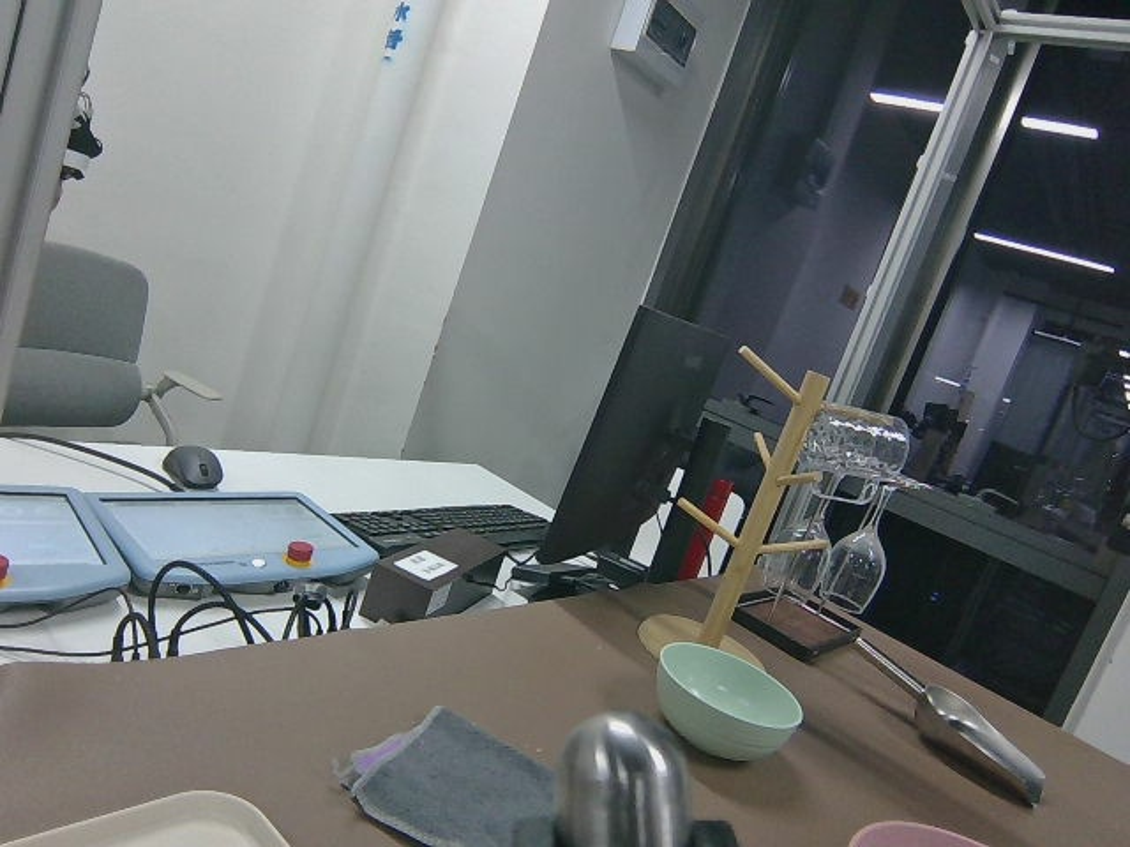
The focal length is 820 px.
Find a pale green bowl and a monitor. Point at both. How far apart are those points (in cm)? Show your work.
Pale green bowl: pixel (735, 696), depth ≈ 77.8 cm
Monitor: pixel (645, 424), depth ≈ 107.3 cm
Offset in the image plane ≈ 26.5 cm
Depth offset = 107.3 - 77.8 = 29.5 cm
Distance = √(offset in the image plane² + depth offset²) = √(26.5² + 29.5²) = 39.7 cm
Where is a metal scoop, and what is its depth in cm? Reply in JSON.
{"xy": [947, 722], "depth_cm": 88.5}
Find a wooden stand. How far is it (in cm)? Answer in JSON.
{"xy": [657, 630], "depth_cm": 93.5}
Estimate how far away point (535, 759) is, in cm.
61.3
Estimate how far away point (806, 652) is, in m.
1.018
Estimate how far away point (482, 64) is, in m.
2.386
